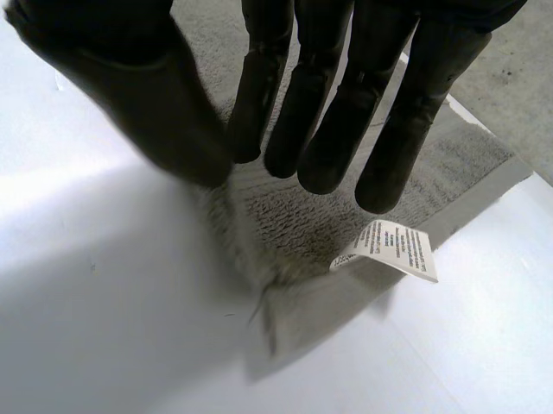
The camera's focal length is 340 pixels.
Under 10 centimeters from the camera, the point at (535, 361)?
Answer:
no
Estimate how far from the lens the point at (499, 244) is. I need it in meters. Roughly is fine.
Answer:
0.37 meters
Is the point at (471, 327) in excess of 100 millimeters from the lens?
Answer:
yes
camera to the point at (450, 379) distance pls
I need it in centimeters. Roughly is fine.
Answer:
25 centimeters
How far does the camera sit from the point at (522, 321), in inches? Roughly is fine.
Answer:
12 inches
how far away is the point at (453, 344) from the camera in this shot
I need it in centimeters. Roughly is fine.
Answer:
27 centimeters
